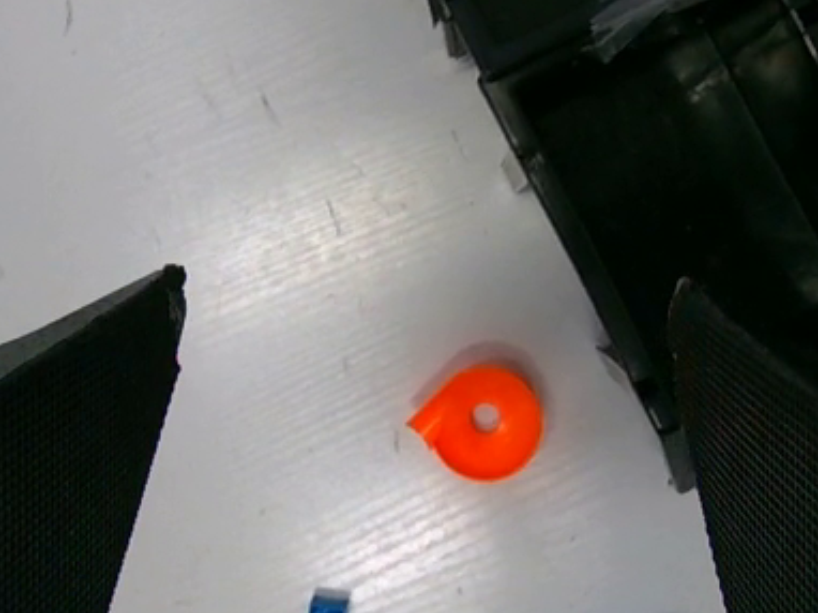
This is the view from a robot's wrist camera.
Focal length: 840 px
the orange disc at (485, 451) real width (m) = 0.048
